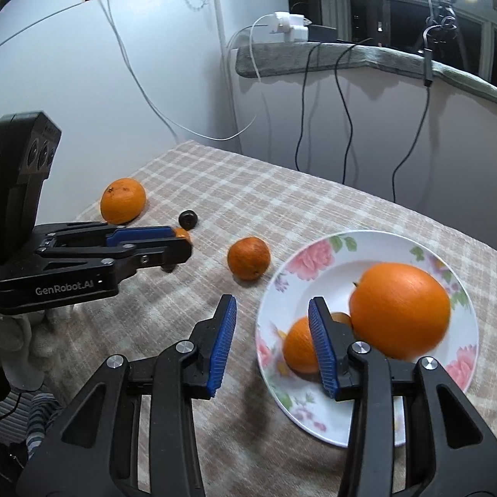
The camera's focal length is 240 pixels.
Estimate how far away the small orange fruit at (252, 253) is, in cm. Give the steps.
Real span ≈ 3.9 cm
Opposite edges: (233, 274), (264, 242)
Span in pixels = √((264 − 233)² + (274 − 242)²) = 45 px
Distance from the camera = focal length × real span ÷ span in pixels = 240 × 3.9 ÷ 45 = 20.8 cm
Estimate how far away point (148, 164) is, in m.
0.42
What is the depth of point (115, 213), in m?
0.27
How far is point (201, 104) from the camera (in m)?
0.47
